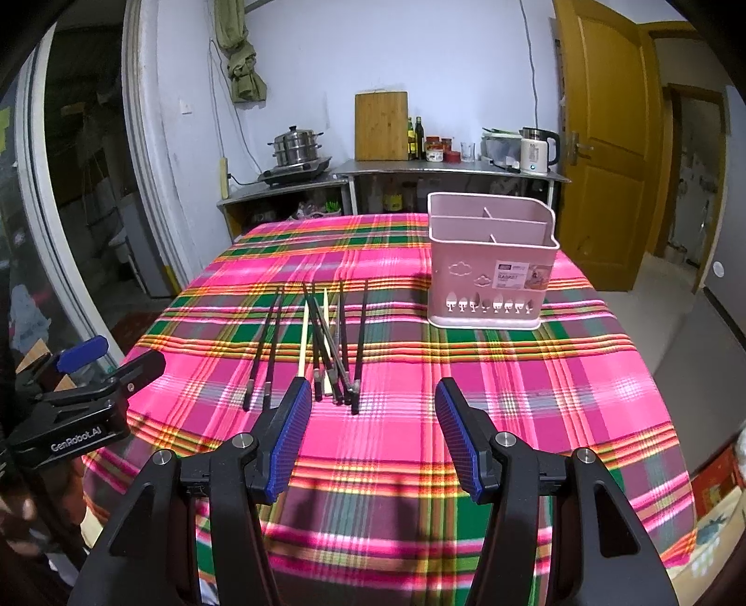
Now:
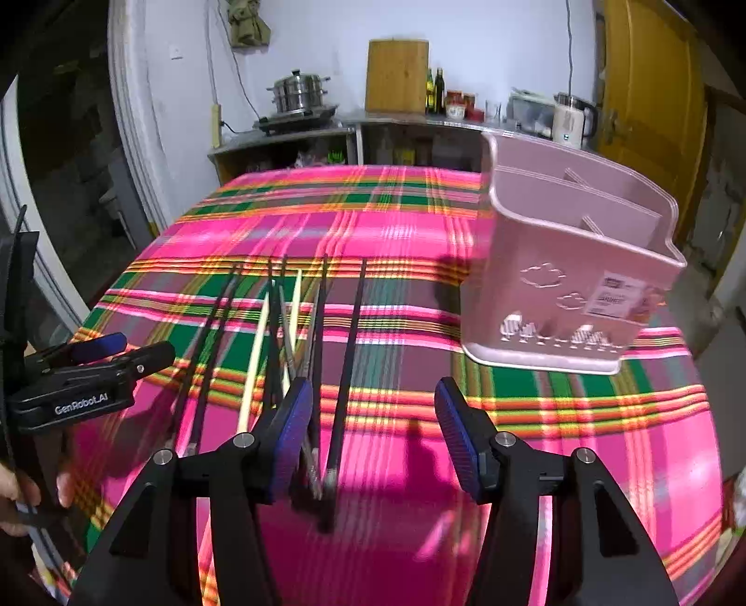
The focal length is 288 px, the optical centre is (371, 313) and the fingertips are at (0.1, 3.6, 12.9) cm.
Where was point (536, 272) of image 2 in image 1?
[456, 267]
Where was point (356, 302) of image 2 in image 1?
[363, 303]
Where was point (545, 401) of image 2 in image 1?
[480, 344]
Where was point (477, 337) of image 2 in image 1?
[434, 312]
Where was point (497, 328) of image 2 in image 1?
[444, 304]
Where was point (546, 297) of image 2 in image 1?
[467, 281]
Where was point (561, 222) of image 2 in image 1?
[468, 239]
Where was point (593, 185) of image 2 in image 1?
[496, 215]
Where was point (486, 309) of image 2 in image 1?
[436, 294]
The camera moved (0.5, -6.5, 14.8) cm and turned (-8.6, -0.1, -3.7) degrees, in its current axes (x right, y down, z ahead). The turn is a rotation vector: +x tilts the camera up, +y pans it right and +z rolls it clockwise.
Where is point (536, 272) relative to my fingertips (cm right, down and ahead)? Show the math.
Match in image 1: (456, 267)
Lens distortion: too large to triangulate
Depth by eye: about 13.8 cm
Right of the camera: about 9.1 cm
Down from the camera: about -2.2 cm
From the fingertips = (right, down, depth) - fingertips = (9.1, -2.2, 13.8) - (0.1, 3.6, 12.9) = (9.0, -5.8, 0.9) cm
Between the fingers? no
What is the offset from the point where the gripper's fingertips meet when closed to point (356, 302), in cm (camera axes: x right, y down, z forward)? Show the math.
Match in image 1: (363, 303)
Lens distortion: small
Without the rotation = (363, 303) rotated by (8.6, 0.1, 3.7) degrees = (365, 259)
Disparity in y = 259 - 302 = -43 px
Pixels from centre = 259 - 313 = -54 px
Depth = (focal length * move down - pixels from centre * move ahead) / disparity = (288 * (-6.5) - (-54) * 14.8) / (-43) = (-1872 - (-799.2)) / (-43) = -1072.8 / (-43) = 24.9 cm
Right of the camera = (x - centre x) * depth / focal length = (356 - 371) * 24.9 / 288 = -1.3 cm
Down from the camera = (y - centre y) * depth / focal length = (302 - 313) * 24.9 / 288 = -1.0 cm
From the fingertips = (right, down, depth) - fingertips = (-1.3, -1.0, 24.9) - (0.1, 3.6, 12.9) = (-1.4, -4.6, 12.0) cm
Between the fingers? no
